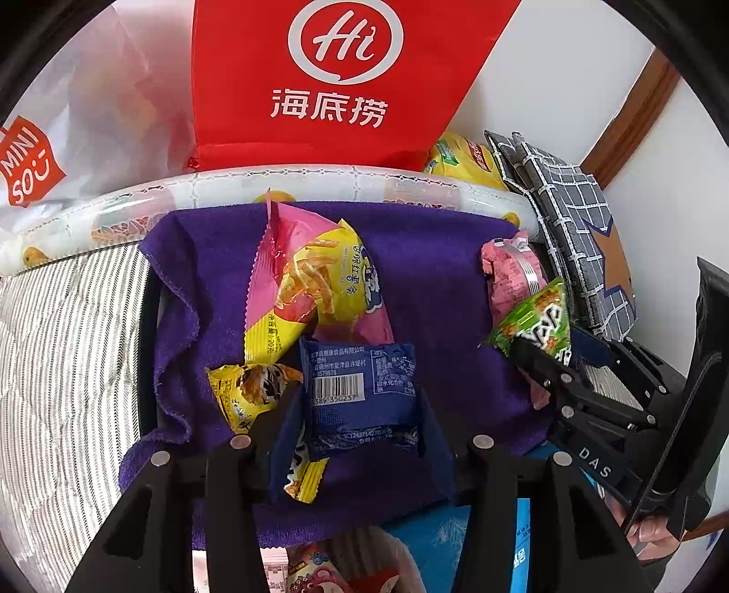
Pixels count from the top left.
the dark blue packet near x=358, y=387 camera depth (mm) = 109
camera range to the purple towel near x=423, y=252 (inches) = 9
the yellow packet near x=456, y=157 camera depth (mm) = 282
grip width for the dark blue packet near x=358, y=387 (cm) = 4
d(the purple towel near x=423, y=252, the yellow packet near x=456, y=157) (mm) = 152
